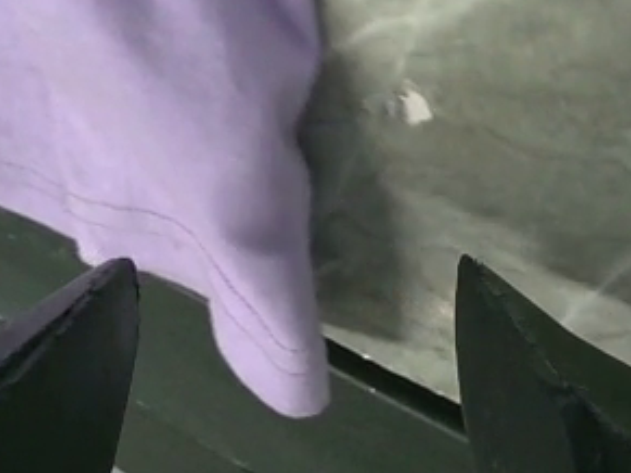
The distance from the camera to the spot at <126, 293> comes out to 14 centimetres.
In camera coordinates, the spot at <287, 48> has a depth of 15 centimetres.
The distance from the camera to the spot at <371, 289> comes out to 19 centimetres.
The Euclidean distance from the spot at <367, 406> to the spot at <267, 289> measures 6 centimetres.
